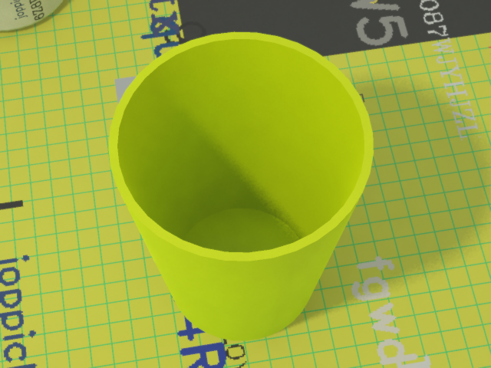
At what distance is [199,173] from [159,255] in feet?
0.244

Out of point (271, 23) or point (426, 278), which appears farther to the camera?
point (271, 23)

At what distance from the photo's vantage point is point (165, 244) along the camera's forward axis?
35.7cm

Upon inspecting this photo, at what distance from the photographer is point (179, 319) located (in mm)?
456

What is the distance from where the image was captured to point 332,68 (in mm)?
382

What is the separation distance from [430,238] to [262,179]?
0.079 metres

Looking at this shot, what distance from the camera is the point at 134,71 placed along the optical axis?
0.514m

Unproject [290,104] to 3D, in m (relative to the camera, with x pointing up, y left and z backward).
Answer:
(0.030, -0.017, -0.410)

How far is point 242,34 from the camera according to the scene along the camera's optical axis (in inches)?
15.31

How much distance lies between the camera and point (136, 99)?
381 mm

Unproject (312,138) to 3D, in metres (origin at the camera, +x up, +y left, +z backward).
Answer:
(0.017, -0.025, -0.416)

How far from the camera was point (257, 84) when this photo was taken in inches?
16.05

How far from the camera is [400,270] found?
1.531 ft

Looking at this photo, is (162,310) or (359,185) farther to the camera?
(162,310)

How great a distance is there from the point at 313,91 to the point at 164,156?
0.064 meters

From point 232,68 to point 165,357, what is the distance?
0.126 m

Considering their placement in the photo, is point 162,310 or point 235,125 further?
point 162,310
